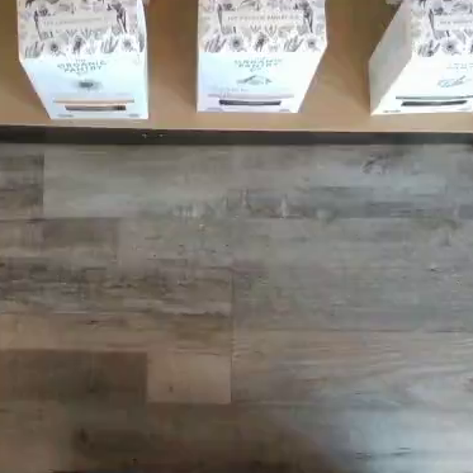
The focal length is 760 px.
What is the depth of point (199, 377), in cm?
95.7
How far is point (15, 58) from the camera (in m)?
0.934
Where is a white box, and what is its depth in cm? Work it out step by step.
Location: (83, 42)
Edges: (20, 58), (146, 56)
Size in pixels = √((146 − 20)² + (58 − 56)²) = 126 px
Physical size ≈ 12.4 cm
Depth = focal length × physical size ÷ size in pixels = 760 × 12.4 ÷ 126 = 74.8 cm
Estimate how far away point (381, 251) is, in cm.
95.9
